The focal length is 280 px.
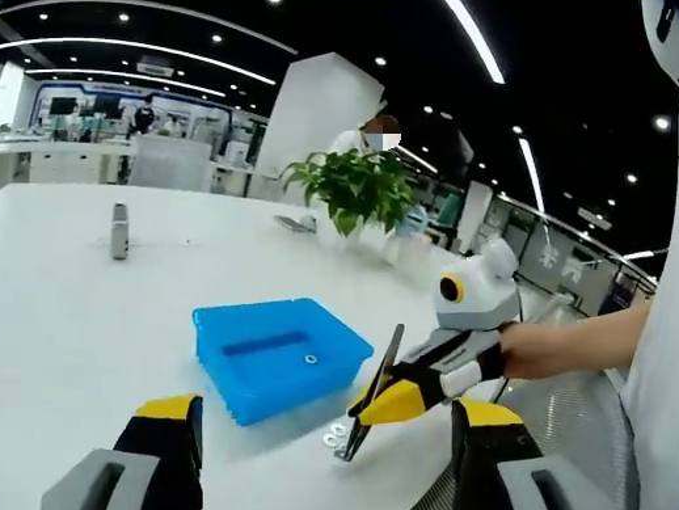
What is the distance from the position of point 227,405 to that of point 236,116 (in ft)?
17.574

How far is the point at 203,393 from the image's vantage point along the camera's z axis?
215mm

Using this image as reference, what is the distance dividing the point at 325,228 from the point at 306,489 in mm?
745

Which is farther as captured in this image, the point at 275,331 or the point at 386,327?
the point at 386,327

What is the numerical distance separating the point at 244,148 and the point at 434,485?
11.305ft

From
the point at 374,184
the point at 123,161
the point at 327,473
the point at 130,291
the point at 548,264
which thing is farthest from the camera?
the point at 548,264

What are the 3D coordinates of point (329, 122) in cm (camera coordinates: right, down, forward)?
(-10.1, -150.4, 288.3)

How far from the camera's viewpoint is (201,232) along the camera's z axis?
605 millimetres

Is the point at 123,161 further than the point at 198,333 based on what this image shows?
Yes

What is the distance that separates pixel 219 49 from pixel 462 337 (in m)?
4.901

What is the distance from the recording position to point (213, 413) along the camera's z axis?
19.8 centimetres

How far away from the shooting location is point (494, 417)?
0.263ft

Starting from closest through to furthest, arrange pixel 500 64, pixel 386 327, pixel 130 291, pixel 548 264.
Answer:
pixel 130 291
pixel 386 327
pixel 500 64
pixel 548 264

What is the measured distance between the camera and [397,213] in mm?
803

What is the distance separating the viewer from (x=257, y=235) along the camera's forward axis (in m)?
0.728

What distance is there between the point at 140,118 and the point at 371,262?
5047 millimetres

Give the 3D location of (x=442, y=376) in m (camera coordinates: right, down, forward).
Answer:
(0.077, 0.089, 0.180)

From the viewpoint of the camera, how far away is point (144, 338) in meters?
0.243

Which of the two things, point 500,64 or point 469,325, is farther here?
point 500,64

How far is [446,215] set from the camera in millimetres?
1797

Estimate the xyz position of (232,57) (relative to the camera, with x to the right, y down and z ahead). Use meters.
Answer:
(-1.708, -3.283, 3.432)

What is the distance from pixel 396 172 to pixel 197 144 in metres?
1.247

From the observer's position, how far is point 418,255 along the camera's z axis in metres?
0.728
